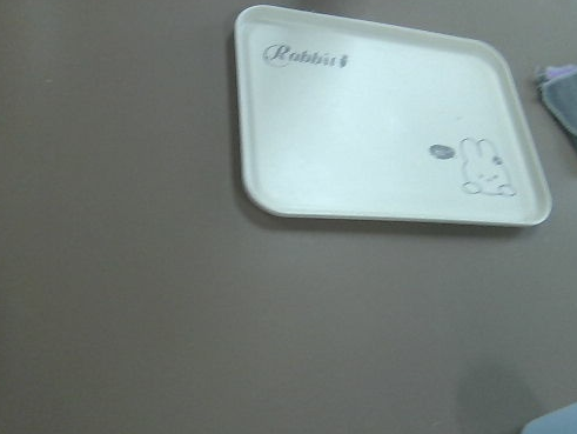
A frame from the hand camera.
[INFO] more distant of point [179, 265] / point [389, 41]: Point [389, 41].
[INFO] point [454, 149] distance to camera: 534 mm.
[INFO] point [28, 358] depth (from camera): 341 mm.
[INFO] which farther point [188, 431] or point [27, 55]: Point [27, 55].
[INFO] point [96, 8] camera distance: 474 mm.
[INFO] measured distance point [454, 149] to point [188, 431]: 354 mm.
